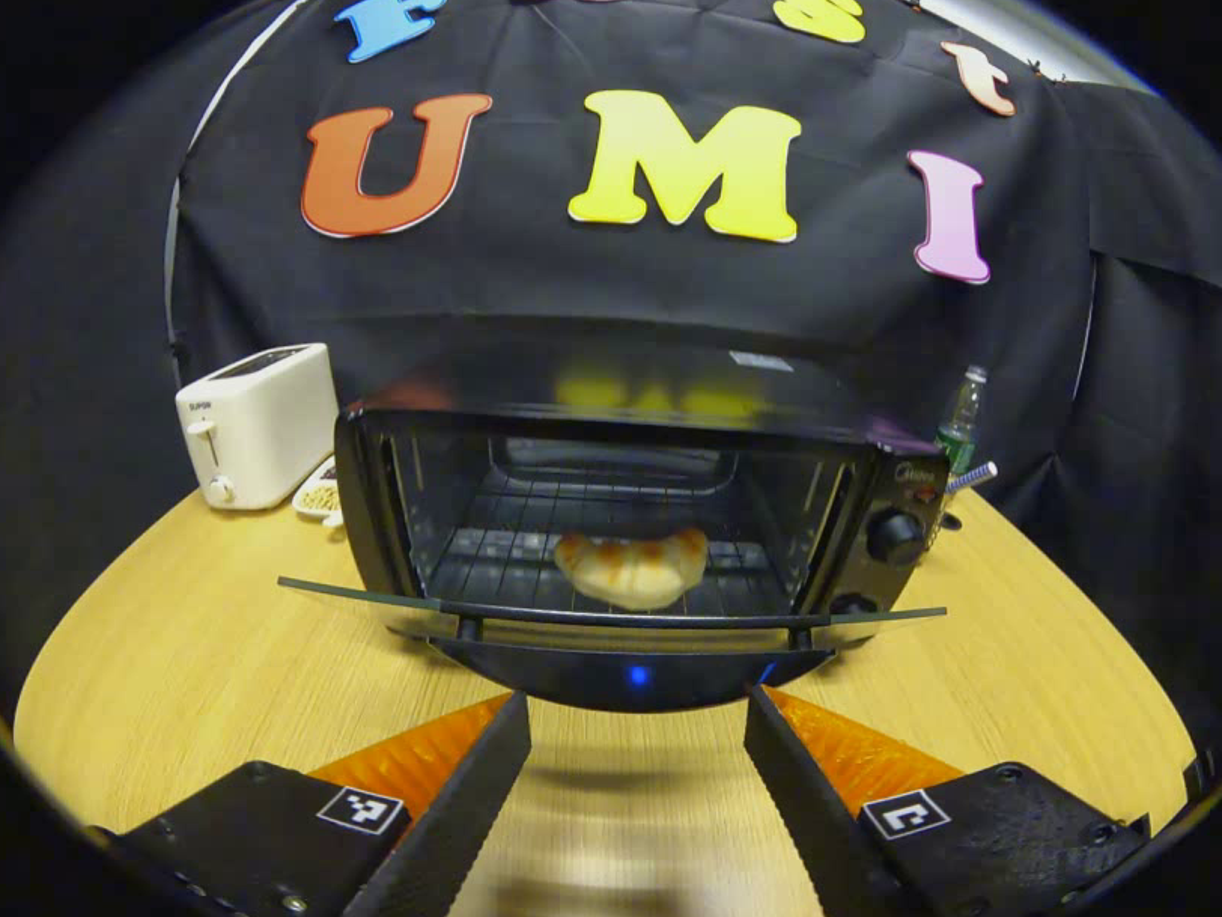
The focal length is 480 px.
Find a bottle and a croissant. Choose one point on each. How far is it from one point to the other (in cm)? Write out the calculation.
Bottle: at (960, 416), depth ≈ 50.5 cm
Croissant: at (632, 574), depth ≈ 28.3 cm
Offset across the image ≈ 43.1 cm
Depth offset = 50.5 - 28.3 = 22.2 cm
Straight-line distance = √(offset across the image² + depth offset²) = √(43.1² + 22.2²) = 48.5 cm
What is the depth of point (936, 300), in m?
0.626
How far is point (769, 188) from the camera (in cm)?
56.6
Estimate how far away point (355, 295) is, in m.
0.540
